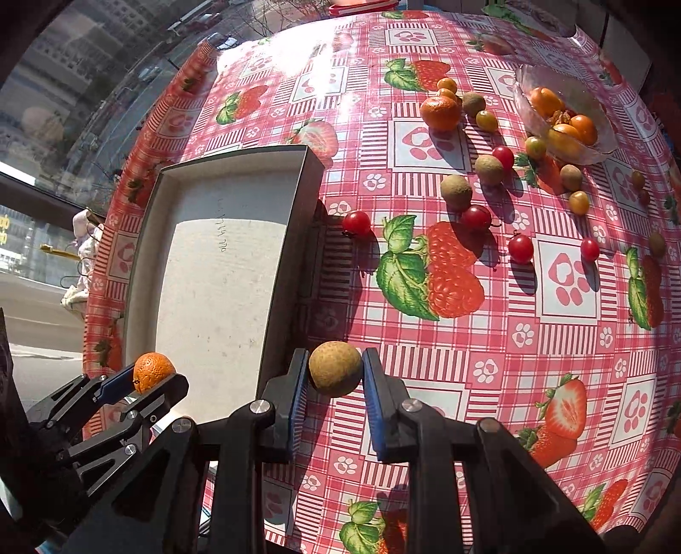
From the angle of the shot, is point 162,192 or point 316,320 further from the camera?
point 162,192

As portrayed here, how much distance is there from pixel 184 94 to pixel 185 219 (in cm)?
30.8

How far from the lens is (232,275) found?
0.223m

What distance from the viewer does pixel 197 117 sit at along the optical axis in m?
0.326

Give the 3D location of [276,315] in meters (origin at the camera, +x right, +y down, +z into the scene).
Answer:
(-0.040, 0.017, 0.176)

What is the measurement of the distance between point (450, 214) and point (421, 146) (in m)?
0.075

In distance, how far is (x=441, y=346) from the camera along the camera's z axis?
0.179 meters

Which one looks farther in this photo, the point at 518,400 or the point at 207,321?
the point at 207,321

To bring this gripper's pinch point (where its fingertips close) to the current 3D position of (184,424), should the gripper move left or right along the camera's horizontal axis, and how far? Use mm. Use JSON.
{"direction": "left", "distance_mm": 47}

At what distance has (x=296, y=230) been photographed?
0.594 ft

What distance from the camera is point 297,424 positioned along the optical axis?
78 millimetres

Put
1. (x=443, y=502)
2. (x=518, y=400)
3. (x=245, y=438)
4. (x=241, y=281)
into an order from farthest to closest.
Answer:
1. (x=241, y=281)
2. (x=518, y=400)
3. (x=245, y=438)
4. (x=443, y=502)

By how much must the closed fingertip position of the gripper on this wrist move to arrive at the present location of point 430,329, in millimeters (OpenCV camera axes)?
(70, -8, 54)

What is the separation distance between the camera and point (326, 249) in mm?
218

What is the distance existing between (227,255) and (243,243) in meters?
0.022

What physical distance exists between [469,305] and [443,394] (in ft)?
0.227

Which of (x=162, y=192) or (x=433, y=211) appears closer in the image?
(x=433, y=211)

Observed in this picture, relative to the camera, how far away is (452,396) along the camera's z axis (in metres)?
0.170

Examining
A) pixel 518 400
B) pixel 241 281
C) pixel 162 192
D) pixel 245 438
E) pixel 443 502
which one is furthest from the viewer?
pixel 162 192

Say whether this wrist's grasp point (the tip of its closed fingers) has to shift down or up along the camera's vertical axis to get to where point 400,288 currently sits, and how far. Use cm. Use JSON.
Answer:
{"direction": "up", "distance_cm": 3.9}

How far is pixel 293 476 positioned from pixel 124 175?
439 millimetres

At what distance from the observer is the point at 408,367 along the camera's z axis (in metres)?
0.183

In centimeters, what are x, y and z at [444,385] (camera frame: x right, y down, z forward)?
(8.2, 7.0, 17.3)

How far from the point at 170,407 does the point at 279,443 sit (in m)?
0.124

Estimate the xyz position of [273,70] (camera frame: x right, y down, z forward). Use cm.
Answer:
(-9.5, -34.6, 29.6)

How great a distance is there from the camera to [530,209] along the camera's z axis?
0.169 metres

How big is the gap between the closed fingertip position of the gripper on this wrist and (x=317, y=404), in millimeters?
90
